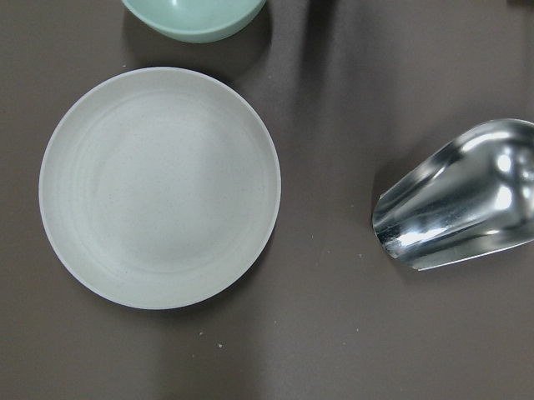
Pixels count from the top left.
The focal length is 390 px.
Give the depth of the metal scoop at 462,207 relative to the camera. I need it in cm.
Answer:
31.1 cm
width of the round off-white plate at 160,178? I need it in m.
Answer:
0.200 m
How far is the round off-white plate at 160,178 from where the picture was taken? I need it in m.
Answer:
0.341 m
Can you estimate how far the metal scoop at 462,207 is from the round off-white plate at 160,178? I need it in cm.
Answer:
25.5 cm
